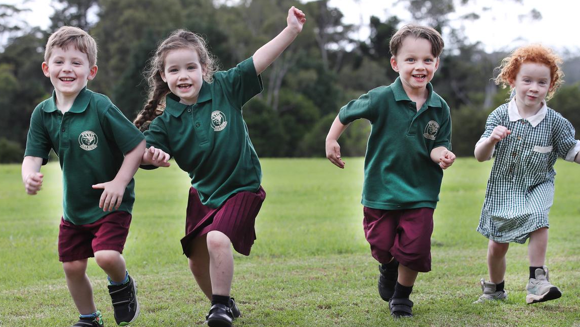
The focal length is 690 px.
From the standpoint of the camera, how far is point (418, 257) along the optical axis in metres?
4.43

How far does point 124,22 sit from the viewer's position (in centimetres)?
4427

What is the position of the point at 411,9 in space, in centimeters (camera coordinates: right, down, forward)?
(870, -1102, 4927)

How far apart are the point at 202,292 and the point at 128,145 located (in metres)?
1.70

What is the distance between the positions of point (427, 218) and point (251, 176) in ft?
3.88

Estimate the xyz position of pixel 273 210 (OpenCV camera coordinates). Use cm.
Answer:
(-28, 80, 1184)

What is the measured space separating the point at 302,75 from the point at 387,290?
38.8 m

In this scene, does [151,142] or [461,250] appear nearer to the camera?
[151,142]

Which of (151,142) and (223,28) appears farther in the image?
(223,28)

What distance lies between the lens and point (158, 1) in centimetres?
4489

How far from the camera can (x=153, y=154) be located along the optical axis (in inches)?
162

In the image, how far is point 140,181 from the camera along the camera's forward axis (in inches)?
716

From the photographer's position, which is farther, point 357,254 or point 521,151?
point 357,254

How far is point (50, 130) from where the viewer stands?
4177 millimetres

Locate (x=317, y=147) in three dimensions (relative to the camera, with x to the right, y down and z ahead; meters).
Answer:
(1.52, -0.93, 38.73)

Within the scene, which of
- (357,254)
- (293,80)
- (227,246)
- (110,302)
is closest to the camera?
(227,246)

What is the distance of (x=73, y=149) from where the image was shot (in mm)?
4120

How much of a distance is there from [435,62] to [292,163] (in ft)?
68.4

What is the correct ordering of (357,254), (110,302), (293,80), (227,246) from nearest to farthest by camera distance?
(227,246) < (110,302) < (357,254) < (293,80)

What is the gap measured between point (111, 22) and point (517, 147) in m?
43.8

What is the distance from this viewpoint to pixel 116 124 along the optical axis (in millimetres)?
4136

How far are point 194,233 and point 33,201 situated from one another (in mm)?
10488

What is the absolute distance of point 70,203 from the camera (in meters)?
4.14
